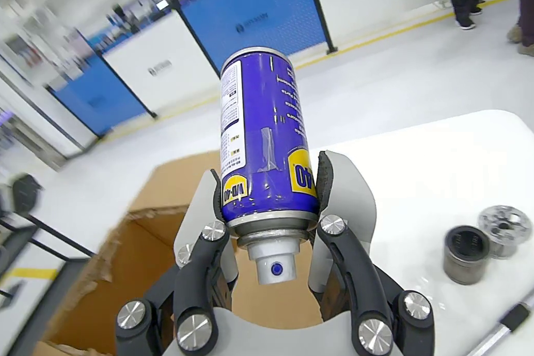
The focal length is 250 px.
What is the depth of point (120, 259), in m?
0.44
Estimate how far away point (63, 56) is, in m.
3.65
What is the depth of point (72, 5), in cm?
348.0
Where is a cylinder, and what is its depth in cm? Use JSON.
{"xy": [270, 206], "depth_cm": 9.6}
